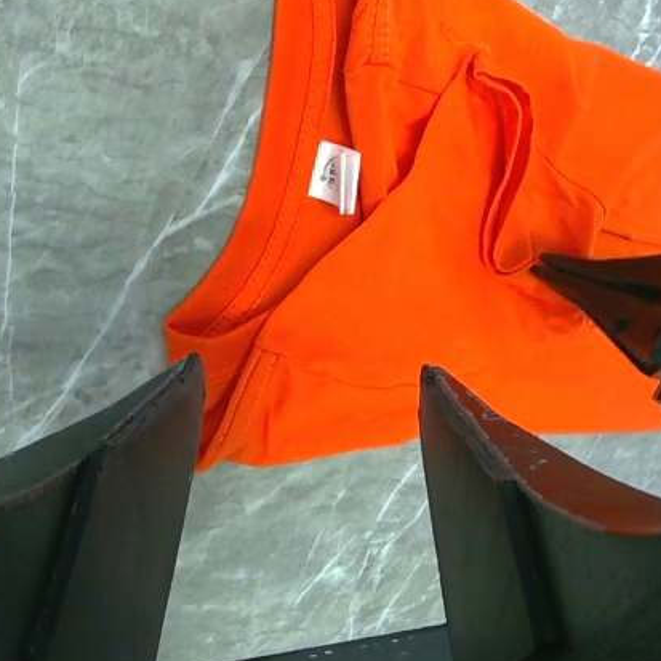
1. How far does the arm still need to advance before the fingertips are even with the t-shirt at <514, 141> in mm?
The gripper's remaining advance to be level with the t-shirt at <514, 141> is 178 millimeters.
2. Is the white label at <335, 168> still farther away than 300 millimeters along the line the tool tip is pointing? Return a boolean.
False
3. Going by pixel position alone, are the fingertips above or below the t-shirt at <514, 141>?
The fingertips appear below the t-shirt at <514, 141> in the image.
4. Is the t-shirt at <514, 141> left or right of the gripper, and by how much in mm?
To line the gripper up with the t-shirt at <514, 141>, it needs to move 92 millimeters to the right.
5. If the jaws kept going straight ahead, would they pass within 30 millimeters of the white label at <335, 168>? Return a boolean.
False
